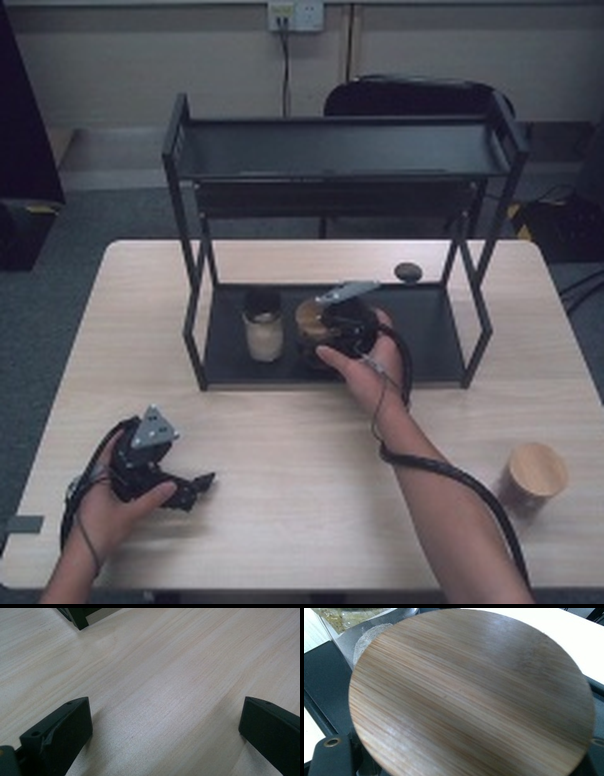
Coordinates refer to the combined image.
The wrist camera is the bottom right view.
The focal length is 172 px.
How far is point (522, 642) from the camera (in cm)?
7.8
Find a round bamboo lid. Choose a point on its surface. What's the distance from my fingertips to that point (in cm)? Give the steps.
Where the fingertips would meet: at (450, 704), depth ≈ 11.2 cm
Round bamboo lid: at (471, 698), depth ≈ 6.5 cm
Ahead = object depth - fingertip depth = 6.5 - 11.2 = -4.7 cm
Right of the fingertips ≈ 0.4 cm
Down from the fingertips ≈ -0.5 cm
Distance = √(ahead² + right² + down²) = √((-4.7)² + 0.4² + (-0.5)²) = 4.7 cm
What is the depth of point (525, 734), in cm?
5.8
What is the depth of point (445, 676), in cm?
7.0
